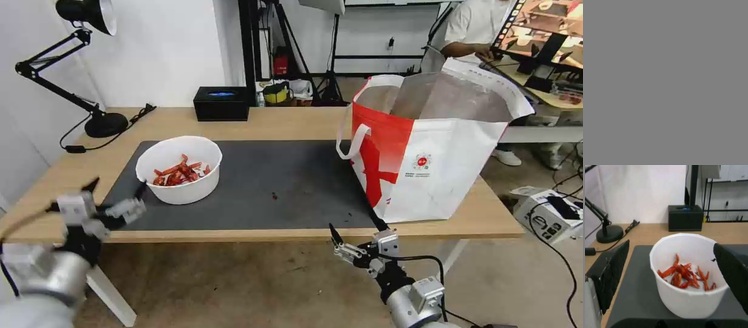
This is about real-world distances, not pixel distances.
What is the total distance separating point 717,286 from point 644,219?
57.8cm

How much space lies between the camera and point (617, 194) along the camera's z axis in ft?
2.285

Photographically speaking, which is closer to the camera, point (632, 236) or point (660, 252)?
point (660, 252)

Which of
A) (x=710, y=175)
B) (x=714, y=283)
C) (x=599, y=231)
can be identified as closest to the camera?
(x=714, y=283)

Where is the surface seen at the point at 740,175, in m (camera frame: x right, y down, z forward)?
(1.677, -1.220, 2.536)

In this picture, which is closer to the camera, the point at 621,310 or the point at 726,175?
the point at 621,310

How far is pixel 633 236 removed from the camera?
2.024 feet

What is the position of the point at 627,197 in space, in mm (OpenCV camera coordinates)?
(-253, -241, 704)

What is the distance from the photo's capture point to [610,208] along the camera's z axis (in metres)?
0.729

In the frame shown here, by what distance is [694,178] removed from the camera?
0.796 m

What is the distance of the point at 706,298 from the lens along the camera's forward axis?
0.233m

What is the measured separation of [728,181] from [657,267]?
2.903 metres

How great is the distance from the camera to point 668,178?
2.199 ft

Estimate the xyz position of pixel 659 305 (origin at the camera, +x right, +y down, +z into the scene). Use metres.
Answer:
(-0.020, 0.126, 0.308)

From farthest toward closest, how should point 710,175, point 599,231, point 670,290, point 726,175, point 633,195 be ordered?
point 726,175 → point 710,175 → point 633,195 → point 599,231 → point 670,290

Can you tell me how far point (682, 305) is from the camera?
248 mm

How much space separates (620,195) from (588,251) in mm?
359

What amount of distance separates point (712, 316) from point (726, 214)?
125.89 inches

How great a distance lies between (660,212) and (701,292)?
58.6 centimetres

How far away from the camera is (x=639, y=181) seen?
26.49 inches

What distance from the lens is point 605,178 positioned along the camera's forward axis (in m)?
0.661

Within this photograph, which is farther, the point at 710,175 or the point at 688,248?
the point at 710,175

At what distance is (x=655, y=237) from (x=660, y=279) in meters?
0.381
